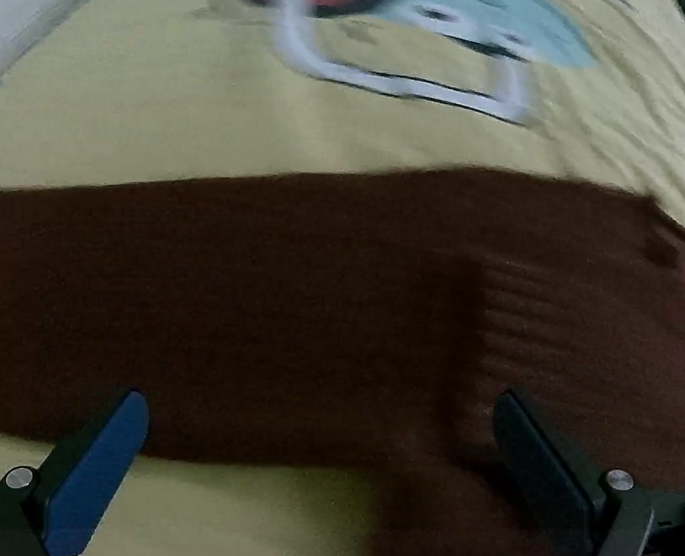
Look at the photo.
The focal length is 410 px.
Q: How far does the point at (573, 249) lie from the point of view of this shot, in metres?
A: 0.222
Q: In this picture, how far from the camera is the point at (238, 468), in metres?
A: 0.168
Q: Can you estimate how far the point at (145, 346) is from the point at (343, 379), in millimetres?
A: 96
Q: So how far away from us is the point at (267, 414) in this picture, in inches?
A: 6.7
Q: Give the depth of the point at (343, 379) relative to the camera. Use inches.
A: 7.1
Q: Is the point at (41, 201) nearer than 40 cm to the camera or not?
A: Yes.
